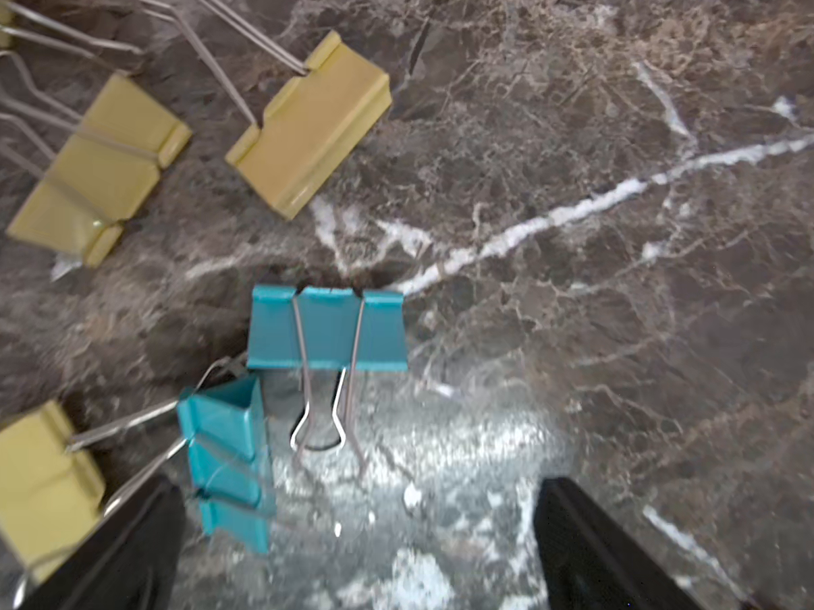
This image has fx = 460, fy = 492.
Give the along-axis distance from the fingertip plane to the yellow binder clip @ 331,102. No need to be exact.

8 centimeters.

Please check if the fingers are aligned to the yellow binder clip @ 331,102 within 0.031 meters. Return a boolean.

False

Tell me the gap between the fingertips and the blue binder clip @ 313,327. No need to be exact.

6 centimeters.

